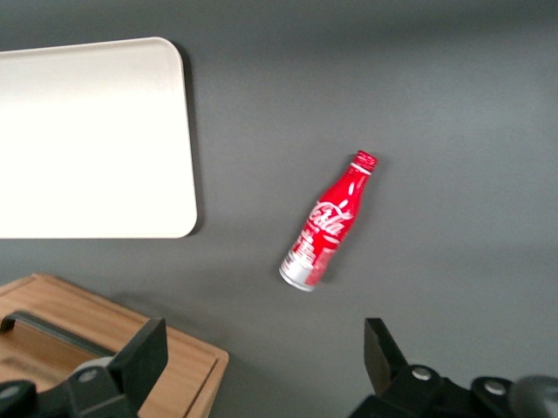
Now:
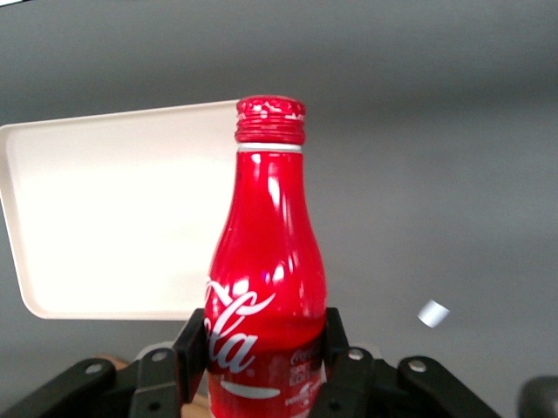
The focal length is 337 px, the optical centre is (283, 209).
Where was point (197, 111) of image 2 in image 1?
[117, 46]
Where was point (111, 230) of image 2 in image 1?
[45, 156]
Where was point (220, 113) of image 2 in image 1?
[137, 49]
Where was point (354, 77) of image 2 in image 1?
[251, 17]
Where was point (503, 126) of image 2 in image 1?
[377, 63]
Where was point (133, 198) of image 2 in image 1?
[64, 126]
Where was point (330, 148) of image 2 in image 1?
[231, 81]
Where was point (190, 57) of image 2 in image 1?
out of view
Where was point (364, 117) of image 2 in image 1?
[260, 53]
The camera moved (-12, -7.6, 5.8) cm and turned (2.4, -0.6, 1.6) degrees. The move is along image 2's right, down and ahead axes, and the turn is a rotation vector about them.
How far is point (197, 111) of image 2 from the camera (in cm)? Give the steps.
Match in image 1: (117, 46)
Lens distortion: small
Corrected for the turn = (117, 46) rotated by (-2.4, 0.6, -1.6) degrees = (120, 68)
Parallax in x = 120 - 197 = -77 px
Pixels from centre = 120 - 283 = -163 px
Depth = (focal length * move right - pixels from centre * move ahead) / parallax = (337 * (-12) - (-163) * 5.8) / (-77) = (-4044 - (-945.4)) / (-77) = -3098.6 / (-77) = 40.2 cm
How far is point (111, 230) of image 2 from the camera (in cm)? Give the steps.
Match in image 1: (45, 156)
Lens distortion: small
Corrected for the turn = (45, 156) rotated by (-2.4, 0.6, -1.6) degrees = (50, 177)
Parallax in x = 50 - 111 = -61 px
Pixels from centre = 50 - 283 = -233 px
Depth = (focal length * move right - pixels from centre * move ahead) / parallax = (337 * (-12) - (-233) * 5.8) / (-61) = (-4044 - (-1351.4)) / (-61) = -2692.6 / (-61) = 44.1 cm
